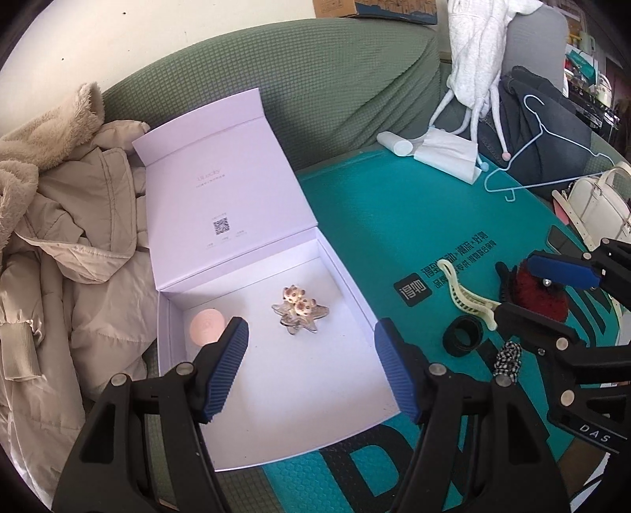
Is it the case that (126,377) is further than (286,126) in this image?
No

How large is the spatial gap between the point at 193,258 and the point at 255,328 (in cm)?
11.6

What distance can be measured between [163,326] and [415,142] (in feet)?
2.005

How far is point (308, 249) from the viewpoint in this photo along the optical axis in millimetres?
317

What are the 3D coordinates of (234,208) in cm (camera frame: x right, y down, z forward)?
(-10.0, -5.9, 29.9)

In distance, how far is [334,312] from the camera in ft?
0.912

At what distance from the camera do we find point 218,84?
32.9 centimetres

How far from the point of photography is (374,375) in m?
0.223

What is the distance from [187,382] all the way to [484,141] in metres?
0.645

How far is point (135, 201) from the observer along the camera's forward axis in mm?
300

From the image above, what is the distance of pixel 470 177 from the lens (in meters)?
0.378

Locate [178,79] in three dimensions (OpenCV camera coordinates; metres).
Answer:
(-0.228, -0.299, 0.285)

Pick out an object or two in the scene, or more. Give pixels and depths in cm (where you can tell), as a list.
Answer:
- green sofa (335, 91): 43.3 cm
- tissue roll (396, 143): 43.9 cm
- open lilac box (357, 292): 23.1 cm
- starfish-shaped hair clip (301, 312): 24.4 cm
- checkered scrunchie (508, 361)
- teal mat (394, 221): 35.8 cm

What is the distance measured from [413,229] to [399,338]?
282 mm

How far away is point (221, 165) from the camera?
0.322 meters

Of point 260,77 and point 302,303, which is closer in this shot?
point 302,303

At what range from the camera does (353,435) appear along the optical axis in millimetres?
187

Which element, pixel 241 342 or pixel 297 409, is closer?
pixel 241 342
